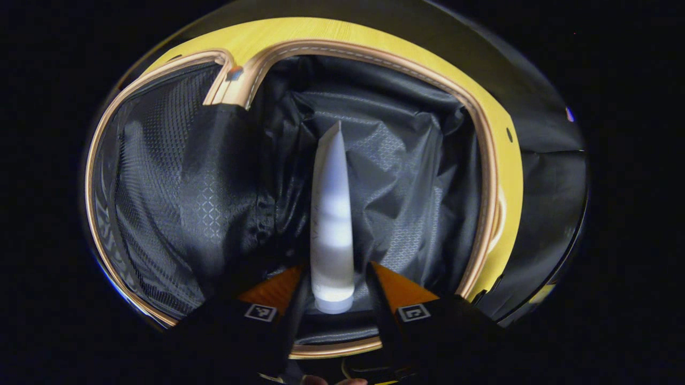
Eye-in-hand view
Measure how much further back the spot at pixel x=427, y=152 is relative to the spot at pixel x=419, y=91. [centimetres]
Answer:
Close to 4.7 cm.
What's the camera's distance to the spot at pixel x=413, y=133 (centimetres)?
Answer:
Maybe 16.4 cm.
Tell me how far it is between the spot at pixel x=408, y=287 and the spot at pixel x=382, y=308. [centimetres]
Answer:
They're about 2.8 cm apart.
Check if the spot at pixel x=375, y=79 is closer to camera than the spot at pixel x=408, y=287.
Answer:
no
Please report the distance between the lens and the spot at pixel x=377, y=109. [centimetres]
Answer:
Its depth is about 15.0 cm.
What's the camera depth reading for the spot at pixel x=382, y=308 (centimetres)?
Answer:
The depth is 7.3 cm.
